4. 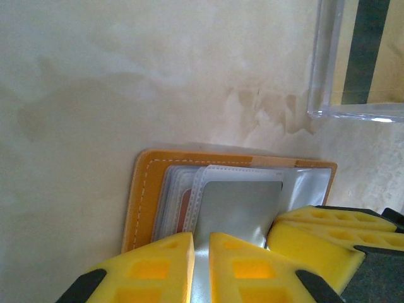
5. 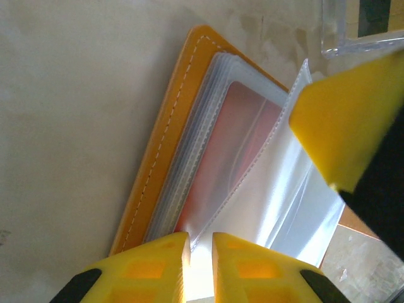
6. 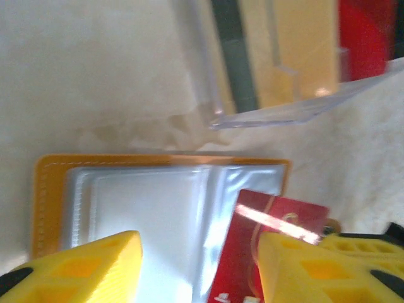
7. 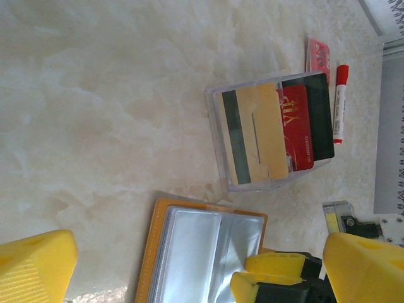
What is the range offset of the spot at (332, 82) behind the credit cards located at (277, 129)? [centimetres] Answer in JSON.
{"value_cm": 20.9}
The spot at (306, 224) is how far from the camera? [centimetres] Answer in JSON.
{"value_cm": 38.5}
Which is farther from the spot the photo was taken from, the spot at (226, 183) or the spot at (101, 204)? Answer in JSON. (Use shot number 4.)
{"value": "spot at (226, 183)"}
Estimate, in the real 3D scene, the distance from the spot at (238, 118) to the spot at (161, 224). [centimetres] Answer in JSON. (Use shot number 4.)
{"value_cm": 5.3}
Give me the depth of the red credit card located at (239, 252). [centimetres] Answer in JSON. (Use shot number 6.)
{"value_cm": 14.7}
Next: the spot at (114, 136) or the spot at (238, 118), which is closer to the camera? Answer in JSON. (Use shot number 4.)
{"value": "spot at (114, 136)"}
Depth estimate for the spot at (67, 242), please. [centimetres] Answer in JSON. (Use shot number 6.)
{"value_cm": 10.2}
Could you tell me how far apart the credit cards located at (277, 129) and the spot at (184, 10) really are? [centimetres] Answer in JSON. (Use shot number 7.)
{"value_cm": 13.8}
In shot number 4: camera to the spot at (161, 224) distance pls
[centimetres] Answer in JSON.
{"value_cm": 9.0}
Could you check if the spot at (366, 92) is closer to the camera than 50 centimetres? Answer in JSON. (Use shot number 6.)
{"value": true}
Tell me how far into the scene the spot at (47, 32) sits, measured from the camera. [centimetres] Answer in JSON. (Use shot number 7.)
{"value_cm": 15.0}
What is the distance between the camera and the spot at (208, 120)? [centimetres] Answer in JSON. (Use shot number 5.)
{"value_cm": 8.4}
